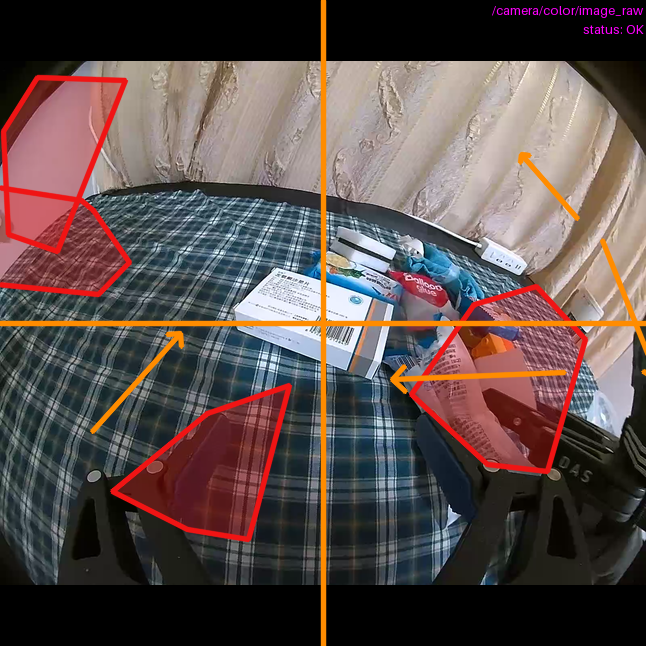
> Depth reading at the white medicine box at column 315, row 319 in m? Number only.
0.163
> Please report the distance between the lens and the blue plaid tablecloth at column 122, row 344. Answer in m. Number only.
0.133
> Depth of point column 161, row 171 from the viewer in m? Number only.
0.303
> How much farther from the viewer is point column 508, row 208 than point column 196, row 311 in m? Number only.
0.211
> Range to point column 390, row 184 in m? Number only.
0.385
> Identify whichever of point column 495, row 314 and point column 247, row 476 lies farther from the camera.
point column 495, row 314
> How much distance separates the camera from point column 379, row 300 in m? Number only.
0.188
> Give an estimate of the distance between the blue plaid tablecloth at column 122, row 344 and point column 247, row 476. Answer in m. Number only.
0.126
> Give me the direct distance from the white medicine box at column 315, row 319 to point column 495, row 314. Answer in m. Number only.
0.191
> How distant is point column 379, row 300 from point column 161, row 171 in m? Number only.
0.465
